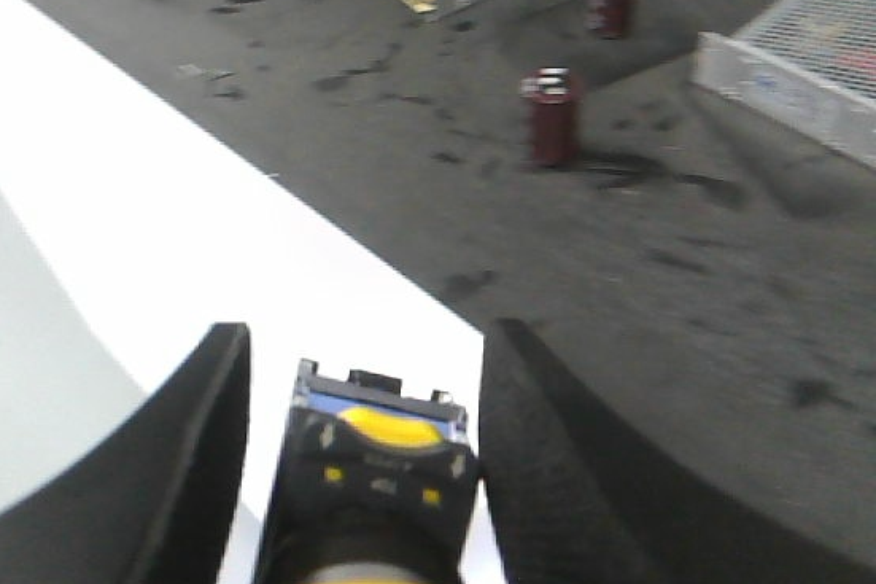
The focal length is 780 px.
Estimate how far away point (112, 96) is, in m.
0.526
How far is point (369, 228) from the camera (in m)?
0.439
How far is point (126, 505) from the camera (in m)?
0.071
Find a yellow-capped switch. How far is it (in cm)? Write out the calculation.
Position in the image: (375, 462)
Endpoints: (277, 474), (470, 513)
Size in the image = √((470 − 277)² + (513 − 474)²) = 197 px
True size ≈ 2.6 cm
Distance = focal length × true size ÷ size in the image = 780 × 2.6 ÷ 197 = 10.3 cm
